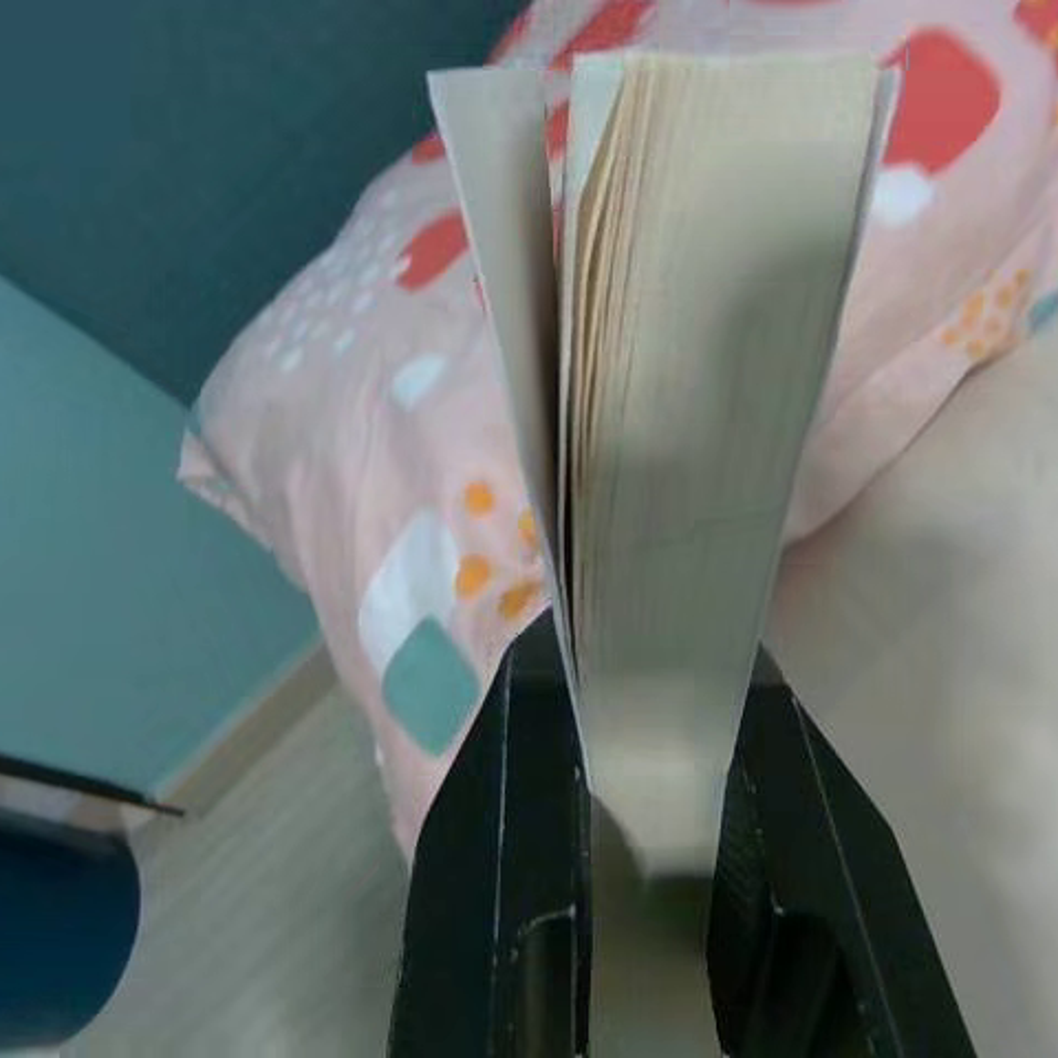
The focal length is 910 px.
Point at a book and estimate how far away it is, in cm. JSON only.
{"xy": [664, 325], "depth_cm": 6.1}
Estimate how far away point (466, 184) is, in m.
0.066
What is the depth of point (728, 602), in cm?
6.6
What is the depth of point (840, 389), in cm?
34.4
